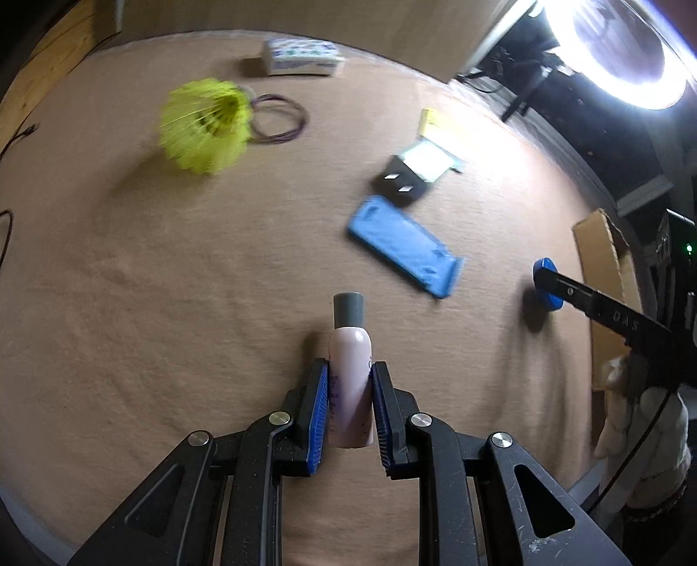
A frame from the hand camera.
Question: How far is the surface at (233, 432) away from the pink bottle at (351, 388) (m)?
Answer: 0.065 metres or so.

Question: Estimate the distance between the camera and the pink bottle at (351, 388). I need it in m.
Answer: Depth: 0.109 metres.

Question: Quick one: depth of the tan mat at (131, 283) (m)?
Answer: 0.112 metres or so.

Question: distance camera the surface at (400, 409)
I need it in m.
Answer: Roughly 0.087 metres from the viewpoint.

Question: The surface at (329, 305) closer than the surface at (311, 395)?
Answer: no

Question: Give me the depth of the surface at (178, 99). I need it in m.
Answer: Depth: 0.098 metres.

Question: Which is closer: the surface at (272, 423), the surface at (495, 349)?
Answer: The surface at (272, 423), I think.

